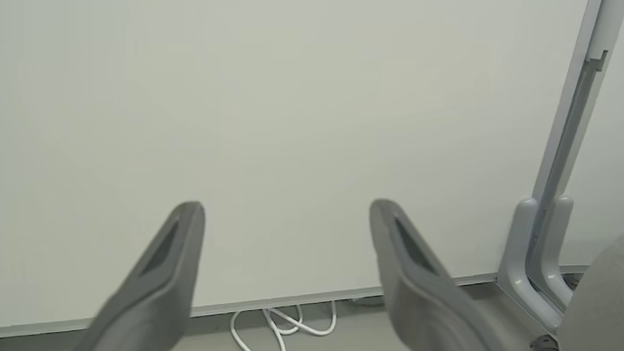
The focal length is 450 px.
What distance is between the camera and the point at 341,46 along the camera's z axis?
24.06 inches

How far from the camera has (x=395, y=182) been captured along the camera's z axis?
0.725m

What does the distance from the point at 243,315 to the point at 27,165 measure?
45.6cm

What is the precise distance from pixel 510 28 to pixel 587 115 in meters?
0.233

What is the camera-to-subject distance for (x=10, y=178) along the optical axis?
57.6cm

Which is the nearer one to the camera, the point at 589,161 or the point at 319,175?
the point at 319,175

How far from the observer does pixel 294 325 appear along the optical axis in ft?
2.669

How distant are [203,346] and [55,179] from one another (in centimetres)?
37.2

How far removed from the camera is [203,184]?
64.5 cm

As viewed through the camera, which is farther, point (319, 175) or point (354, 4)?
point (319, 175)

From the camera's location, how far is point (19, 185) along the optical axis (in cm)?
58.3

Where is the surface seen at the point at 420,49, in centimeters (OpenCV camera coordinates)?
(15.7, -18.2, 64.1)

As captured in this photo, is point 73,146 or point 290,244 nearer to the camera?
point 73,146

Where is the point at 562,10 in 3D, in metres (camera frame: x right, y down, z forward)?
(0.377, -0.249, 0.669)

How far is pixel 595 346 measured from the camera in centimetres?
56.5

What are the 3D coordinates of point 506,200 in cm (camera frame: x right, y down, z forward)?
(35.0, 4.4, 80.0)

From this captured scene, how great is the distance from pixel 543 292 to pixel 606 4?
0.527 metres

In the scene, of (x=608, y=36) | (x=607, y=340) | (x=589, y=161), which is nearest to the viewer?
(x=607, y=340)

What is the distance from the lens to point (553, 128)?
2.491ft

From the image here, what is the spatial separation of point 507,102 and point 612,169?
0.964ft

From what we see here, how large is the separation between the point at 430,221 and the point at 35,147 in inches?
24.34

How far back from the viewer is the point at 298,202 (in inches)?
27.47

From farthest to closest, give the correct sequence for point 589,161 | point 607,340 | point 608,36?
point 589,161
point 608,36
point 607,340
